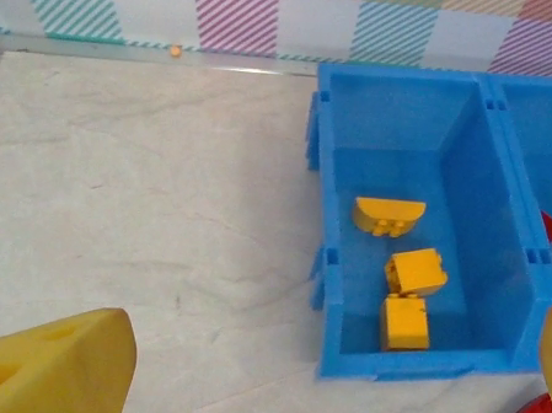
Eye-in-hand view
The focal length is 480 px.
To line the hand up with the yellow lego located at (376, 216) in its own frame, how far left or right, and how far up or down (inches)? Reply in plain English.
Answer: The in-plane displacement from the gripper axis to the yellow lego located at (376, 216) amounts to 1.5 inches right and 6.5 inches down.
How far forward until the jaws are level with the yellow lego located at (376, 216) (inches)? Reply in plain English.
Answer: The yellow lego located at (376, 216): 11.4 inches.
